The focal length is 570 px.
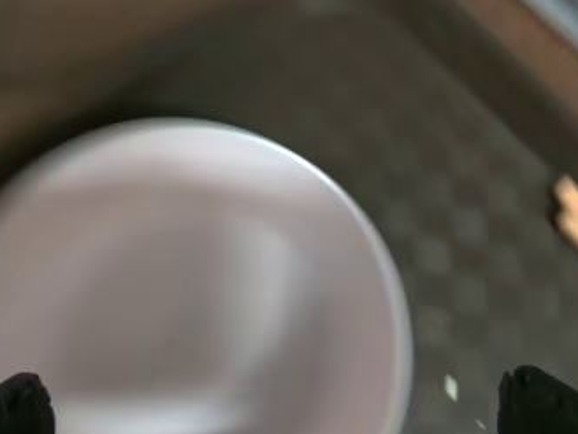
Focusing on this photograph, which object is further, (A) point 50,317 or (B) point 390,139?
(B) point 390,139

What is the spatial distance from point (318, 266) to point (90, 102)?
0.359 feet

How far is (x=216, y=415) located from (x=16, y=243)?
0.092 meters

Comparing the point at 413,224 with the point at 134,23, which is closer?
the point at 413,224

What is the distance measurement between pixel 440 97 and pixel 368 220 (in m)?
0.059

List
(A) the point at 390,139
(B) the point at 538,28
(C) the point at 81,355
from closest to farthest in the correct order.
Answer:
(C) the point at 81,355 < (A) the point at 390,139 < (B) the point at 538,28

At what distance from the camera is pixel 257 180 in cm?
20.1

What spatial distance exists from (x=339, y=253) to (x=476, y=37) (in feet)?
0.357

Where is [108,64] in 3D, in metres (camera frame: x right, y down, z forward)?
(-0.073, -0.062, 0.225)

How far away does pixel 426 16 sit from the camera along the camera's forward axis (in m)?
0.234

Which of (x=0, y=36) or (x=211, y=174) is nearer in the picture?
(x=211, y=174)

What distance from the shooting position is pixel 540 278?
20.2cm

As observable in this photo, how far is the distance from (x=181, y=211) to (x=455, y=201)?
0.325 feet

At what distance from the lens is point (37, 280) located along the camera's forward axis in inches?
7.64

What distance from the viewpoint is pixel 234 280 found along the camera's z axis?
7.76 inches

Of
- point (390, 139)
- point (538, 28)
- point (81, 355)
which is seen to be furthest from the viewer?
point (538, 28)

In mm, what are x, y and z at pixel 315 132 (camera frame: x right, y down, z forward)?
(10, -32, 217)

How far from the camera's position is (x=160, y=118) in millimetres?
217

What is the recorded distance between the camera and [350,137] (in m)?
0.216

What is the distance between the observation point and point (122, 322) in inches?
7.56

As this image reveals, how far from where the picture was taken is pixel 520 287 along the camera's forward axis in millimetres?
201

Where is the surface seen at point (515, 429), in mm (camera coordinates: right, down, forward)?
(33, 31, 85)

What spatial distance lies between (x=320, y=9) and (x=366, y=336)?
0.133 metres
